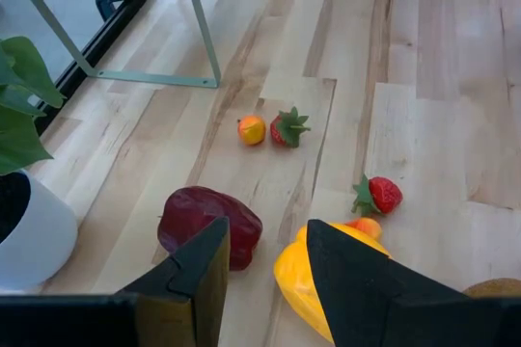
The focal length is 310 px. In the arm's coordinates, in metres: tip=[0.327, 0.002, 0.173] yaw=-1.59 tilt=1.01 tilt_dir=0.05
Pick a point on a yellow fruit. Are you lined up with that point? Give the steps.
Yellow fruit: pixel (296, 276)
Where the gripper would land, going straight down: (279, 330)
Error right in the picture: about 0.014 m
Error up in the picture: about 0.020 m
Picture right, in the arm's axes = (cos(yaw), sin(yaw)) = (cos(-1.59), sin(-1.59)) = (-0.019, -1.000)
Picture up, in the arm's axes = (-sin(yaw), cos(yaw)) = (1.000, -0.019)
Move = error right * picture right + error up * picture up = 0.014 * (-0.019, -1.000) + 0.020 * (1.000, -0.019) = (0.020, -0.014) m
New position = tip + move = (0.327, 0.002) + (0.020, -0.014) = (0.347, -0.012) m
Length of the move = sqrt(0.020^2 + (-0.014)^2) = 0.024 m
Lined up (within 0.02 m)? 0.024 >= 0.02, so no
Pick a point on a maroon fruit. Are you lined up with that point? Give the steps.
Maroon fruit: pixel (192, 212)
Where the gripper would land, going straight down: (279, 330)
Error right in the picture: about -0.059 m
Error up in the picture: about 0.073 m
Picture right, in the arm's axes = (cos(yaw), sin(yaw)) = (cos(-1.59), sin(-1.59)) = (-0.019, -1.000)
Picture up, in the arm's axes = (-sin(yaw), cos(yaw)) = (1.000, -0.019)
Move = error right * picture right + error up * picture up = -0.059 * (-0.019, -1.000) + 0.073 * (1.000, -0.019) = (0.074, 0.058) m
New position = tip + move = (0.327, 0.002) + (0.074, 0.058) = (0.401, 0.060) m
Length of the move = sqrt(0.074^2 + 0.058^2) = 0.094 m
Lined up (within 0.02 m)? 0.094 >= 0.02, so no
